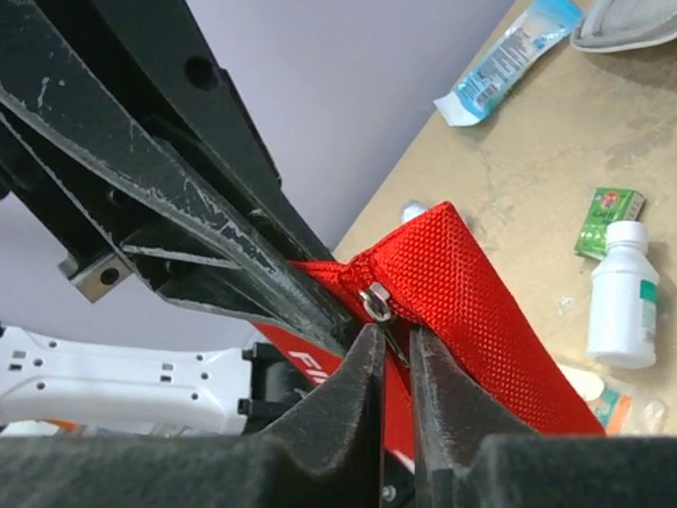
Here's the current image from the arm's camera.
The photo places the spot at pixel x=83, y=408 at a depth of 45.8 cm.
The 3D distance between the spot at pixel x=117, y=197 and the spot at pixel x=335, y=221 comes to 61.8 cm.
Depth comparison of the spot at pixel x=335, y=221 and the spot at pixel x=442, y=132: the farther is the spot at pixel x=335, y=221.
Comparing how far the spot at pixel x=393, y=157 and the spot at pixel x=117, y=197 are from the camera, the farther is the spot at pixel x=393, y=157.
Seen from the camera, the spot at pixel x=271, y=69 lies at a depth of 66.2 cm.
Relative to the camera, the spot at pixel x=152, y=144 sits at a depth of 15.0 cm.
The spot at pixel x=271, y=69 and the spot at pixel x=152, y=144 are 54.2 cm apart.
